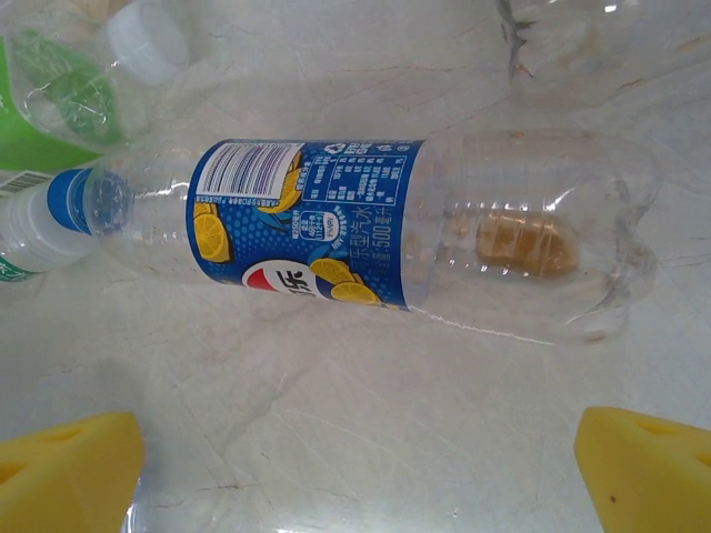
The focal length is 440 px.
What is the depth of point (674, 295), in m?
0.15
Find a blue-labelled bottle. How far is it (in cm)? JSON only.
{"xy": [487, 232], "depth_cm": 11.8}
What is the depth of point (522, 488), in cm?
16.3
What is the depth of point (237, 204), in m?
0.14
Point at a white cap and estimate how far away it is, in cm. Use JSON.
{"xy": [147, 41], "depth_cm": 18.6}
